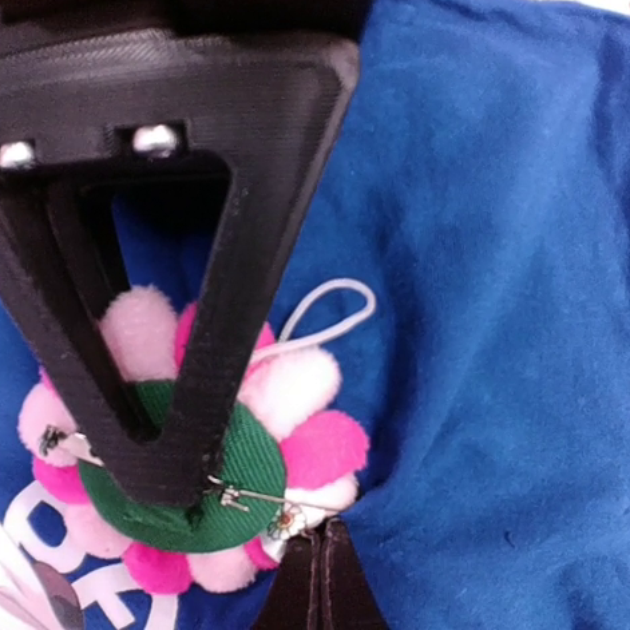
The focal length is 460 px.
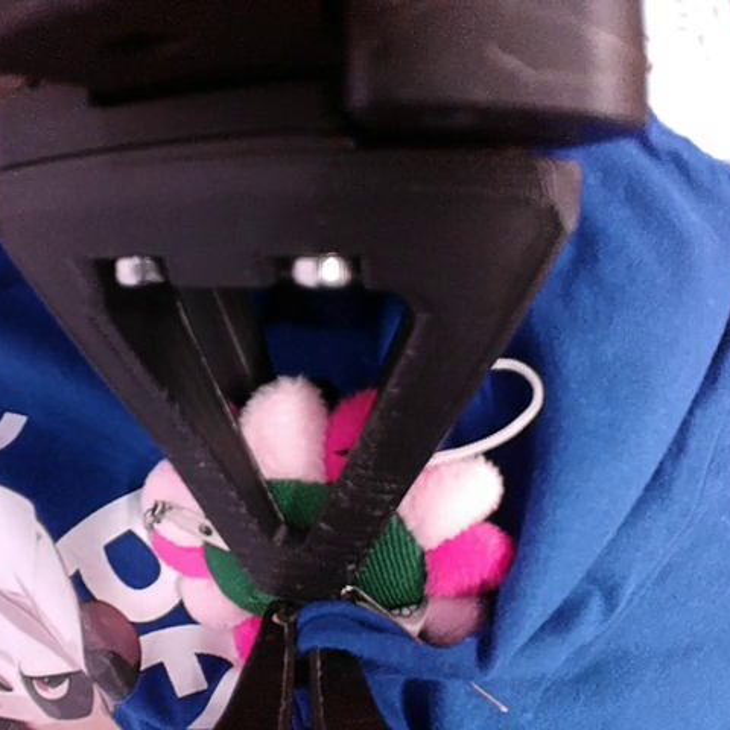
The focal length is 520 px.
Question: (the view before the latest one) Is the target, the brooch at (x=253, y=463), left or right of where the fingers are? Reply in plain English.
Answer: Relative to the gripper, the brooch at (x=253, y=463) is on the left.

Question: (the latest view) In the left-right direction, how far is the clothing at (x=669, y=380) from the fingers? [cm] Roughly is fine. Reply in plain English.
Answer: I need to move sideways to line up with the clothing at (x=669, y=380), and the move is 8 cm to the right.

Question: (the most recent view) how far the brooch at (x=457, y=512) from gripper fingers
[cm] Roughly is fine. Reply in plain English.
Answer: The Euclidean distance from the gripper fingertips to the brooch at (x=457, y=512) is 4 cm.

